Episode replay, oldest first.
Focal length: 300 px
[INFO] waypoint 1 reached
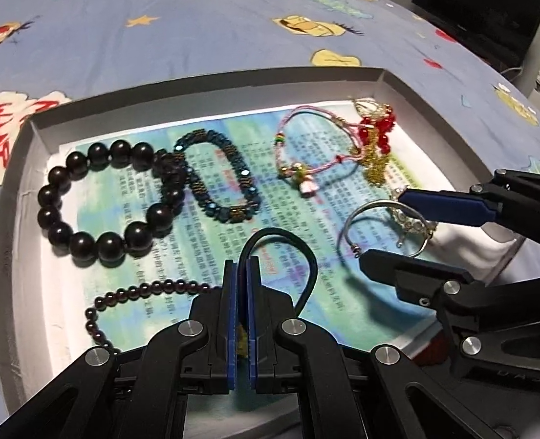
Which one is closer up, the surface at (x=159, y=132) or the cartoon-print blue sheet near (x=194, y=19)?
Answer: surface at (x=159, y=132)
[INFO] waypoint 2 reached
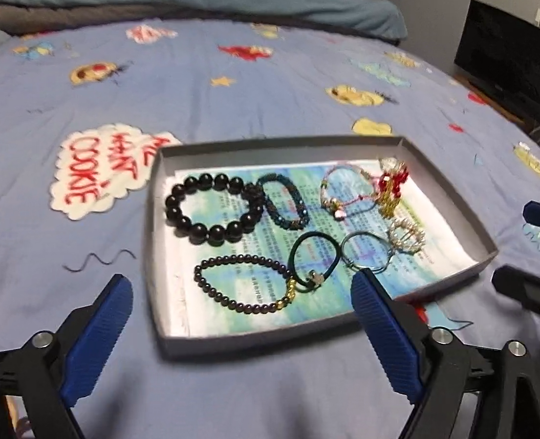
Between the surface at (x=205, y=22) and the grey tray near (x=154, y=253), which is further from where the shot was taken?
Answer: surface at (x=205, y=22)
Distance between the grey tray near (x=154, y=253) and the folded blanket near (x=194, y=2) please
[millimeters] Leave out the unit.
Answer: 974
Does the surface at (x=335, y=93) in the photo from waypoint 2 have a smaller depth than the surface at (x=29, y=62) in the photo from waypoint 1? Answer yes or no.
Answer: no
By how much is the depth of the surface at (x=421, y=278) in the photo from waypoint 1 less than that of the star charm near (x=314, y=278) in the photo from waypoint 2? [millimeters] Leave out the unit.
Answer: 107
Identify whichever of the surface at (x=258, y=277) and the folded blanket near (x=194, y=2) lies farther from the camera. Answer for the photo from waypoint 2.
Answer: folded blanket near (x=194, y=2)
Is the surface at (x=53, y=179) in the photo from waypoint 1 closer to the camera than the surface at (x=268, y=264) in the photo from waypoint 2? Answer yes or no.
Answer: yes
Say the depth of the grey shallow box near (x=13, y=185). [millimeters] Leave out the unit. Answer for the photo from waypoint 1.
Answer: 116
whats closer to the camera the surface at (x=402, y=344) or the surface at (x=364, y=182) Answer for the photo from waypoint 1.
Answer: surface at (x=402, y=344)
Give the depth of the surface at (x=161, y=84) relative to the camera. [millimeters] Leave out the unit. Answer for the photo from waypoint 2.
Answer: 435
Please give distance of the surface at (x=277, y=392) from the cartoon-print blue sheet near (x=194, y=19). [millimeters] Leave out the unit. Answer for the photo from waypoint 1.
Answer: 421
